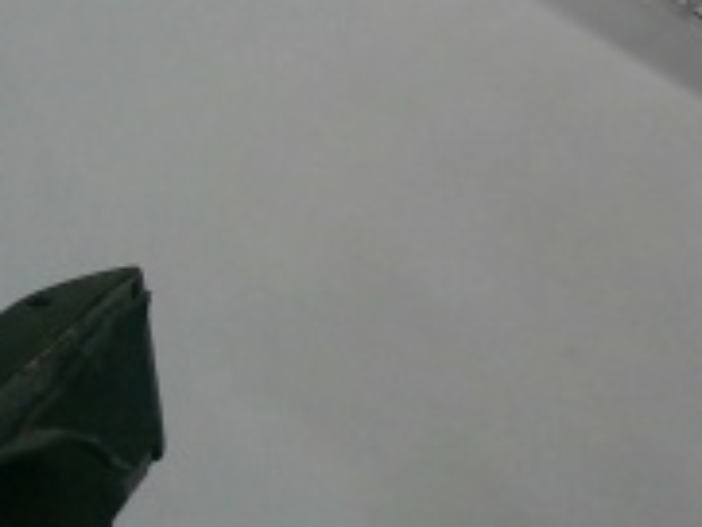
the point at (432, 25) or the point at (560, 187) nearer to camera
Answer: point at (560, 187)
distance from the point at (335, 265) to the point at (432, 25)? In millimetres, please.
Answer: 86
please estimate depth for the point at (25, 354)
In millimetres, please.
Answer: 75
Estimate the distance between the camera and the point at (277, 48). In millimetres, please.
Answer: 253
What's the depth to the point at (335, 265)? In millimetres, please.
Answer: 210
